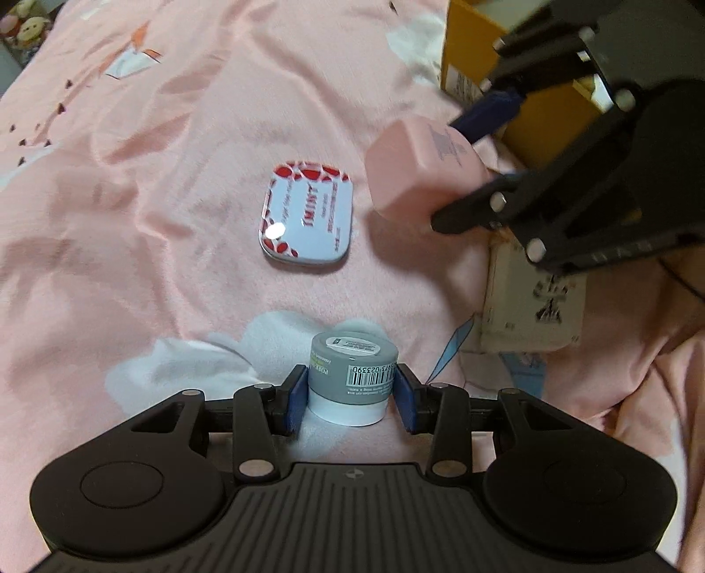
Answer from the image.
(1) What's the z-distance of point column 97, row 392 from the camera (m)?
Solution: 0.094 m
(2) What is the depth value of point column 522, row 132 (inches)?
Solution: 8.0 in
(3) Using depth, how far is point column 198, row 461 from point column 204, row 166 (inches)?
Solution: 6.8 in
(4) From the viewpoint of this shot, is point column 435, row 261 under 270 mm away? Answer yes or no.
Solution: Yes
